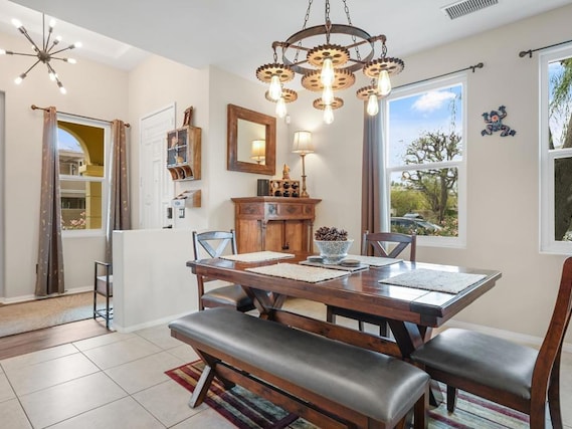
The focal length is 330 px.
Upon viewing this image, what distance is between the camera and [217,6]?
2.75 m

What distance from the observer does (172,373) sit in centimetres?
231

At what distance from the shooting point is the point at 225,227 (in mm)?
3942

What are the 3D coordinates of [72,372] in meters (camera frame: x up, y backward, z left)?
(-1.10, -2.33, 1.48)

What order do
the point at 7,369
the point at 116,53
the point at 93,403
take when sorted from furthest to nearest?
1. the point at 116,53
2. the point at 7,369
3. the point at 93,403

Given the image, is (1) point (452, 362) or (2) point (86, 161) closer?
(1) point (452, 362)

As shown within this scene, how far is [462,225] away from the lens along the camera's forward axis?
10.5 feet

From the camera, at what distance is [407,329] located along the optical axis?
1635mm

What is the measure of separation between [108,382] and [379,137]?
325cm

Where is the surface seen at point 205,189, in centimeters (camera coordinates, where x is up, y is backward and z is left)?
(29, -381, 92)

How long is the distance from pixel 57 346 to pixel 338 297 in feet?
8.48

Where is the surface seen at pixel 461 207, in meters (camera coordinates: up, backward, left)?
(0.07, -3.21, -1.71)

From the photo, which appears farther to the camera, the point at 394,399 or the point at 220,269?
the point at 220,269

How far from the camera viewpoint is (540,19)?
9.03 ft

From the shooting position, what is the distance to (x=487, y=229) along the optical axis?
3.02m

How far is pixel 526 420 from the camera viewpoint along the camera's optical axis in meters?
1.78

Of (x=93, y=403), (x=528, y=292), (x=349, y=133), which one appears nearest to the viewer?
(x=93, y=403)

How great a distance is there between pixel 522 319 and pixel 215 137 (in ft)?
11.5

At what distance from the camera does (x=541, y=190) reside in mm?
2785

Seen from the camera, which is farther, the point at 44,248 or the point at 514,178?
the point at 44,248

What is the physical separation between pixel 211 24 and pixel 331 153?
194cm

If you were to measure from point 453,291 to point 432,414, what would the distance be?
90cm

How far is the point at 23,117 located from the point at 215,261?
372cm
